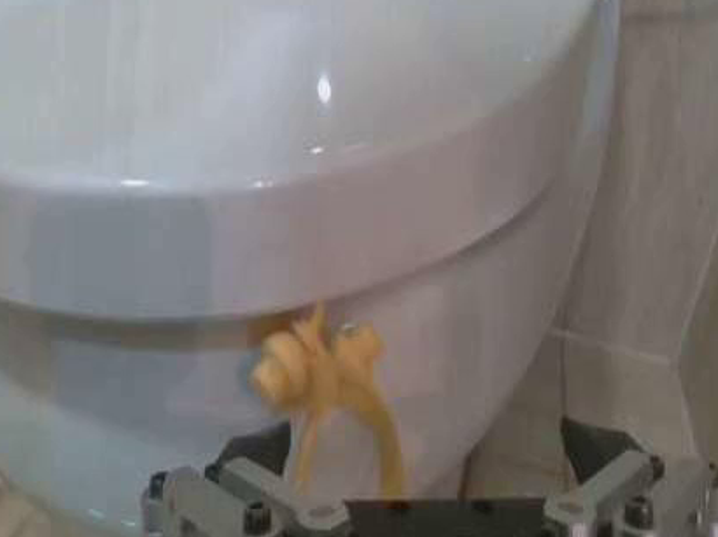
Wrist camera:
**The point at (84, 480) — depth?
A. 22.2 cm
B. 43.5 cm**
A

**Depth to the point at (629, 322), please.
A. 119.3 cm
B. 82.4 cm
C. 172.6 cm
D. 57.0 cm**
B

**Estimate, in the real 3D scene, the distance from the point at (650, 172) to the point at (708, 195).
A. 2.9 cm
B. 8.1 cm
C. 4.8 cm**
B

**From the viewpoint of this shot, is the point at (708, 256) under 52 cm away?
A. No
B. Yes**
A

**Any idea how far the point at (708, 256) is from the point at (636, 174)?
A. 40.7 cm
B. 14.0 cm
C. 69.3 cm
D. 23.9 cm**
B

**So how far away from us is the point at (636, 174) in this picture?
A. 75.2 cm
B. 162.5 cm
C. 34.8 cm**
A

